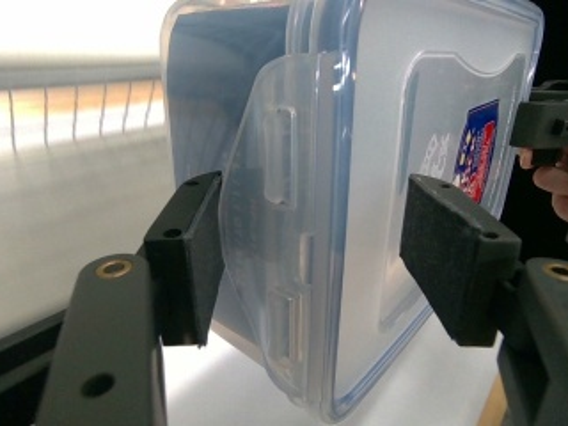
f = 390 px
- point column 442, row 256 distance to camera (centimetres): 8.9
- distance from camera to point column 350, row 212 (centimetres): 10.7
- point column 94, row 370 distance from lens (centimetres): 5.2
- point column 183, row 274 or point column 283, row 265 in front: point column 183, row 274
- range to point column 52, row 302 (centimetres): 29.5
